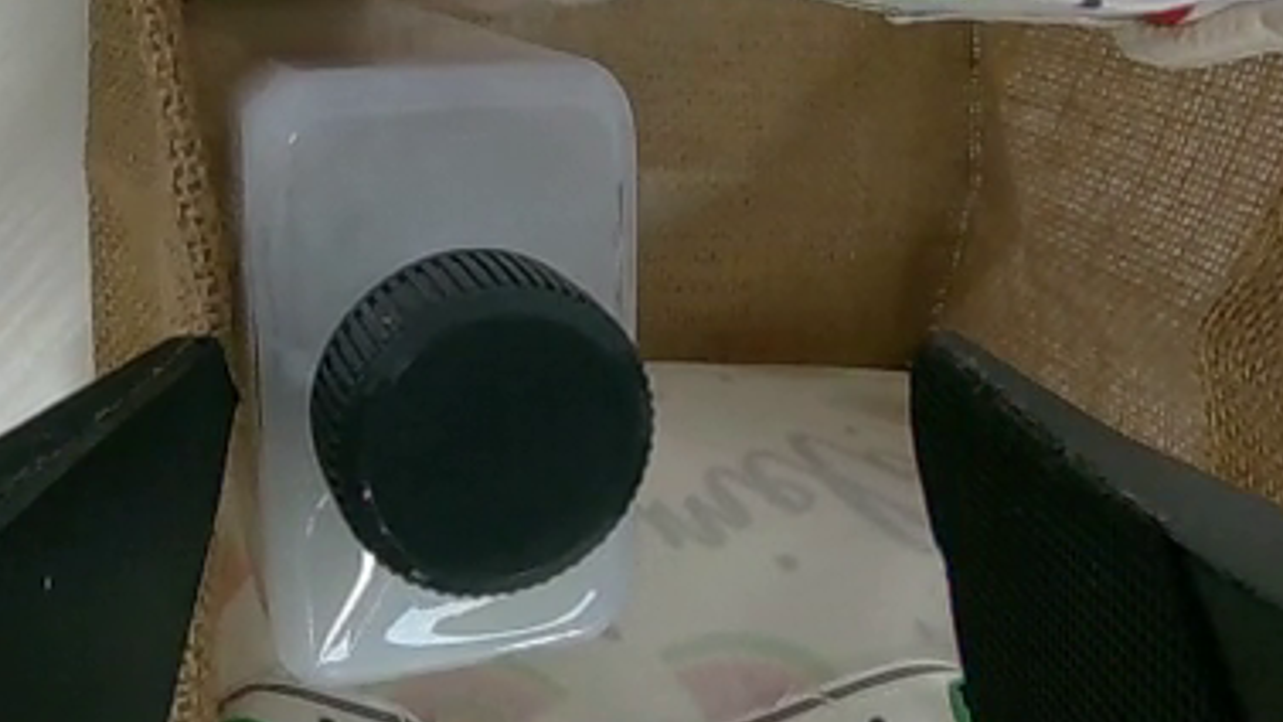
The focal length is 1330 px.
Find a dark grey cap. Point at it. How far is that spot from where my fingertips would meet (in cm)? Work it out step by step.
Where the fingertips would meet: pixel (556, 368), depth ≈ 14.9 cm
Dark grey cap: pixel (457, 400), depth ≈ 13.6 cm
Forward = object depth − fingertip depth = 13.6 − 14.9 = -1.3 cm
Right of the fingertips ≈ -1.0 cm
Down from the fingertips ≈ 0.2 cm
Total distance = √(forward² + right² + down²) = √((-1.3)² + (-1.0)² + 0.2²) = 1.7 cm
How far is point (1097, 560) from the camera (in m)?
0.094
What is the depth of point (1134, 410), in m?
0.254
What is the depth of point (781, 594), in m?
0.246
